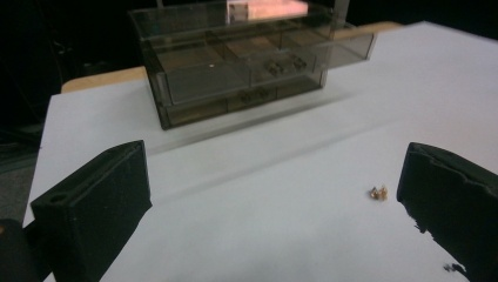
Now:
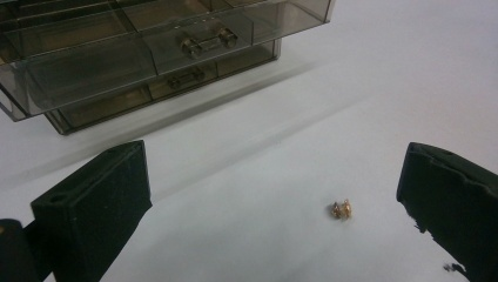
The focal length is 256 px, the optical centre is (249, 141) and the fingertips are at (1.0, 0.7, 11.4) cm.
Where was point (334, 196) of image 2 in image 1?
[373, 184]
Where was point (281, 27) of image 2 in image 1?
[328, 63]
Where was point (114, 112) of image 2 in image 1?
[200, 117]
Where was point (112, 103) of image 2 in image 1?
[200, 110]
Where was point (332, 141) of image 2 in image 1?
[371, 148]
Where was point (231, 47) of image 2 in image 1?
[301, 71]
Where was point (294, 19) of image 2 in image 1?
[339, 57]
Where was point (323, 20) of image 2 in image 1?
[365, 57]
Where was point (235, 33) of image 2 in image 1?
[305, 61]
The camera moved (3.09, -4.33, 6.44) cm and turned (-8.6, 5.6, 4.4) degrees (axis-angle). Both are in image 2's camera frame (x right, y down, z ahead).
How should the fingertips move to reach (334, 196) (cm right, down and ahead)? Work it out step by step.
Match in image 1: (373, 184)
Lens distortion: small
Without the rotation = (373, 184) rotated by (8.6, -5.6, -4.4) degrees = (344, 136)
Shift in y = 136 − 196 = -60 px
Pixels from centre = 136 − 141 = -5 px
Depth = (focal length × move down − pixels from centre × move ahead) ÷ shift = (256 × (-4.33) − (-5) × 6.44) ÷ (-60) = (-1108.48 − (-32.2)) ÷ (-60) = -1076.28 ÷ (-60) = 17.9 cm
Right of the camera = (x − centre x) × depth ÷ focal length = (334 − 249) × 17.9 ÷ 256 = 5.9 cm
Down from the camera = (y − centre y) × depth ÷ focal length = (196 − 141) × 17.9 ÷ 256 = 3.8 cm
From the fingertips = (right, down, depth) − fingertips = (5.9, 3.8, 17.9) − (1.0, 0.7, 11.4) = (4.9, 3.1, 6.5) cm
Is that point where the fingertips would close? no
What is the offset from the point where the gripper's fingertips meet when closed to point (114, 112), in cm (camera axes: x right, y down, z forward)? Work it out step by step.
Match in image 1: (200, 117)
Lens distortion: small
Without the rotation = (200, 117) rotated by (8.6, -5.6, -4.4) degrees = (169, 81)
Shift in x = 169 − 114 = 55 px
Pixels from centre = 169 − 249 = -80 px
Depth = (focal length × move right − pixels from centre × move ahead) ÷ shift = (256 × 3.09 − (-80) × 6.44) ÷ 55 = (791.04 − (-515.2)) ÷ 55 = 1306.24 ÷ 55 = 23.7 cm
Right of the camera = (x − centre x) × depth ÷ focal length = (114 − 249) × 23.7 ÷ 256 = -12.5 cm
Down from the camera = (y − centre y) × depth ÷ focal length = (112 − 141) × 23.7 ÷ 256 = -2.7 cm
From the fingertips = (right, down, depth) − fingertips = (-12.5, -2.7, 23.7) − (1.0, 0.7, 11.4) = (-13.5, -3.4, 12.3) cm
Is that point where the fingertips would close? no
